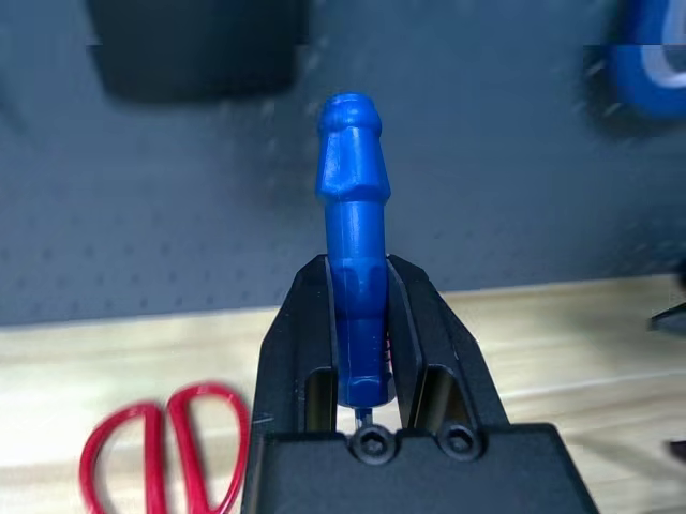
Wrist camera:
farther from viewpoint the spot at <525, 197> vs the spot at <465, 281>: the spot at <465, 281>
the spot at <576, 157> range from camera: 11.4in
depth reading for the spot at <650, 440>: 10.4in
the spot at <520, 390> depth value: 11.1in
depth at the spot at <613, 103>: 10.5in
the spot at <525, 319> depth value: 13.1in
